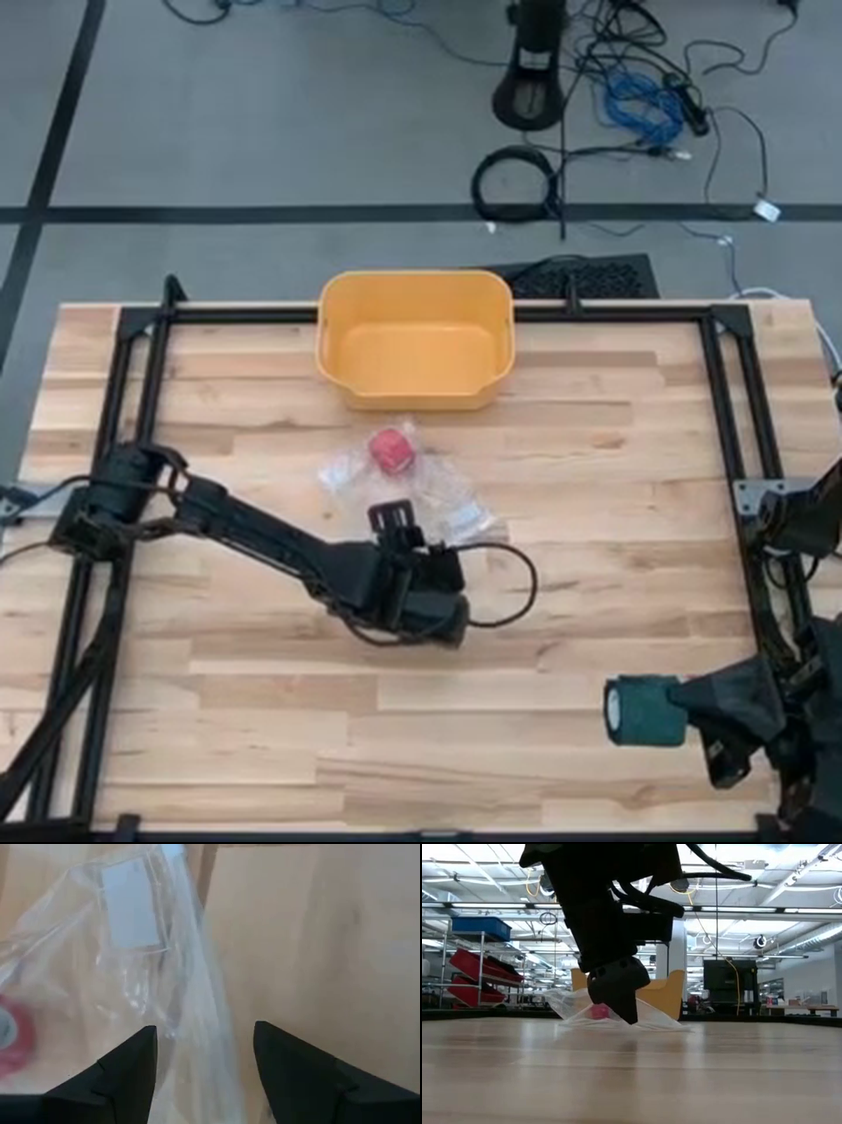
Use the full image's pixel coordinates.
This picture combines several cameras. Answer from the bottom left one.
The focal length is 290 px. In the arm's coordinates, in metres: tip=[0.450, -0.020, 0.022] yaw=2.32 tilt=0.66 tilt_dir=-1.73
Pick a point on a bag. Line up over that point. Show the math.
Bag: at (158, 987)
Spot straight below the gripper: (223, 1038)
Gap right in the picture: about -0.034 m
Gap up in the picture: about 0.026 m
Picture right, in the arm's axes = (cos(yaw), sin(yaw)) = (cos(2.32), sin(2.32)) = (-0.681, 0.732)
Picture up, in the arm's axes = (-sin(yaw), cos(yaw)) = (-0.732, -0.681)
Move = gap right * picture right + gap up * picture up = -0.034 * (-0.681, 0.732) + 0.026 * (-0.732, -0.681) = (0.004, -0.043) m
New position = tip + move = (0.450, -0.020) + (0.004, -0.043) = (0.454, -0.063) m
Distance to move = sqrt(0.004^2 + (-0.043)^2) = 0.043 m
Lined up already (within 0.02 m)? 0.043 >= 0.02, so no
